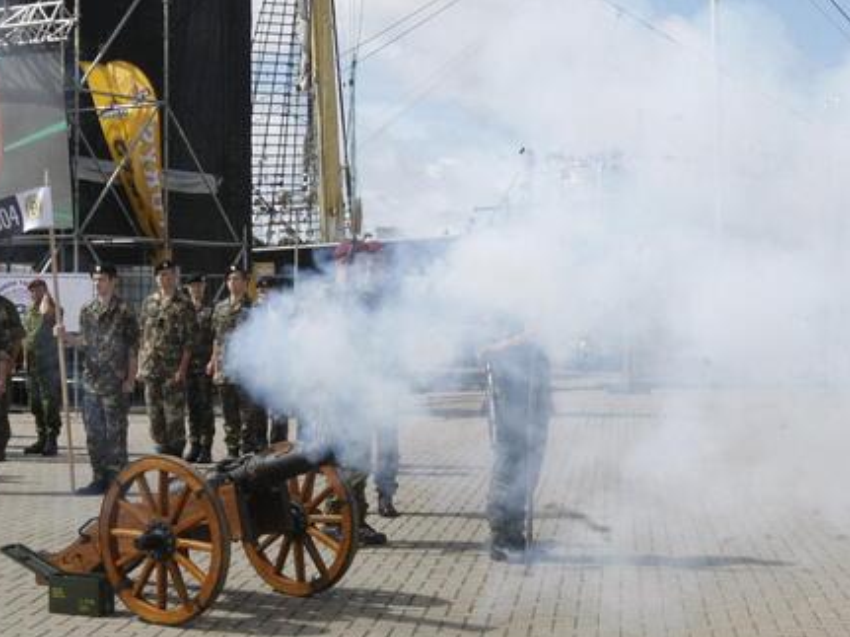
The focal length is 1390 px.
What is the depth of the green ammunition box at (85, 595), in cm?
689.1
